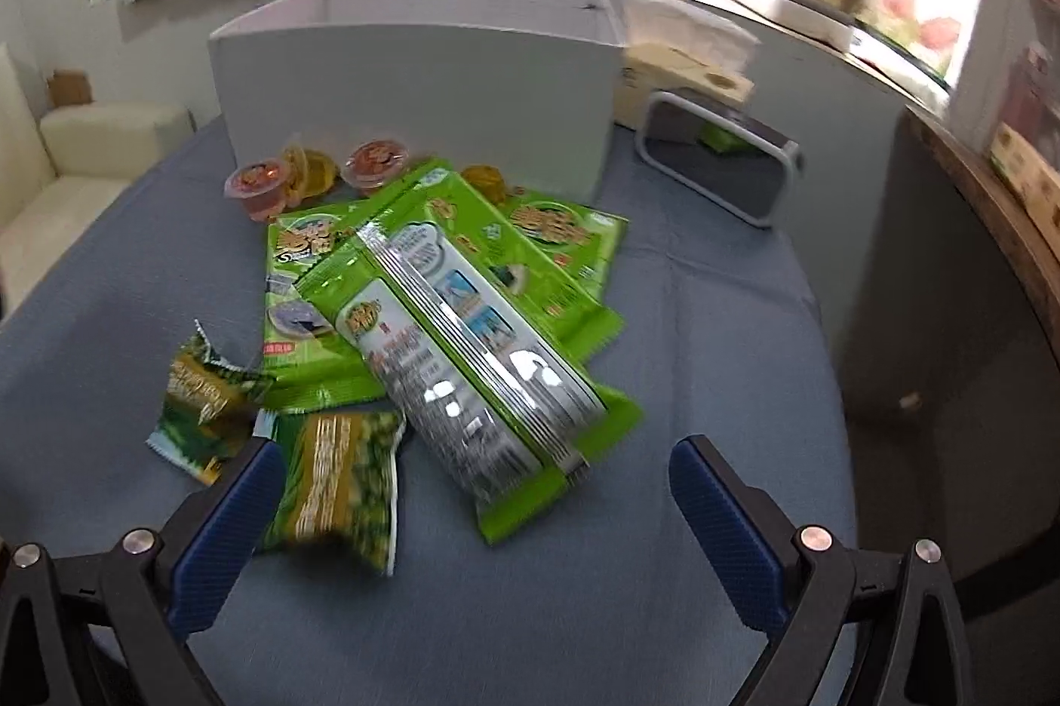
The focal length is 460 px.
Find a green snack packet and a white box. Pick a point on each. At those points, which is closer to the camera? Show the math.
Green snack packet: pixel (479, 357), depth: about 18.3 cm
White box: pixel (504, 74), depth: about 25.4 cm
Comparison: 18.3 < 25.4
Answer: green snack packet
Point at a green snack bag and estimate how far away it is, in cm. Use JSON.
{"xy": [311, 366], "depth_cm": 20.3}
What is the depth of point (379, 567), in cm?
15.3
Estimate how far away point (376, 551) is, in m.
0.15
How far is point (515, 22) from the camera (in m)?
0.40
